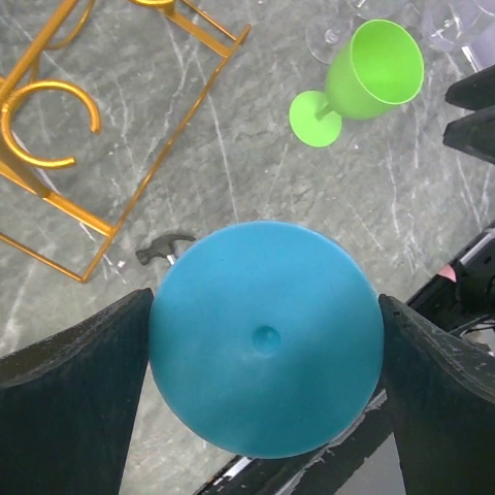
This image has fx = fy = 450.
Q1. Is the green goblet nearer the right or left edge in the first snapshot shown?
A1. right

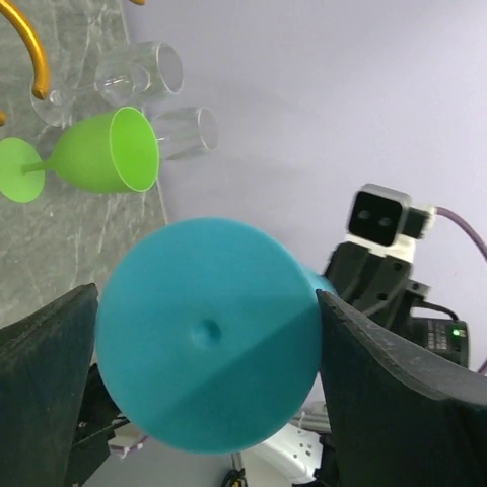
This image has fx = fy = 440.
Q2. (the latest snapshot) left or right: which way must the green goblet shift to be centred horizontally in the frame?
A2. right

